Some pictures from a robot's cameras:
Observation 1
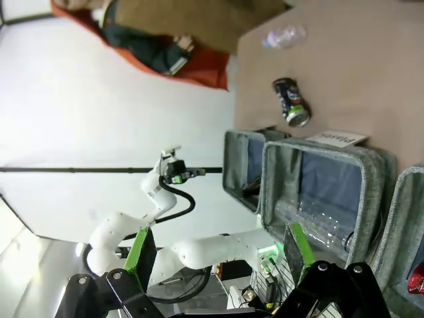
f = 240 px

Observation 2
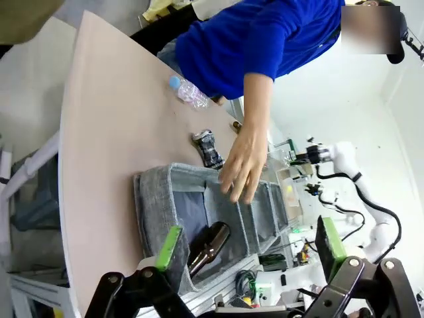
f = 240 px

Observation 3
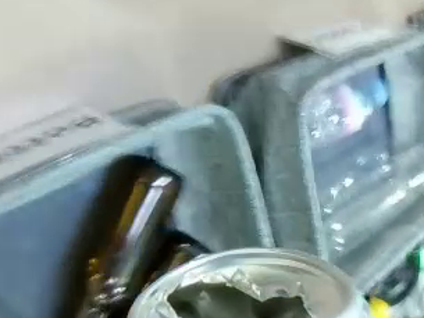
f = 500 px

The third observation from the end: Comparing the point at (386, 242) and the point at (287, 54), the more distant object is the point at (287, 54).
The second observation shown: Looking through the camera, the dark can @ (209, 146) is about 67.1 cm away.
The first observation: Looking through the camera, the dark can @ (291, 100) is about 53.7 cm away.
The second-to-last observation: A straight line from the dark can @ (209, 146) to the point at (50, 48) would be 127.5 cm long.
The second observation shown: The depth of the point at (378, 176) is 332.7 cm.
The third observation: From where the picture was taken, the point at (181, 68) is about 45.3 cm away.
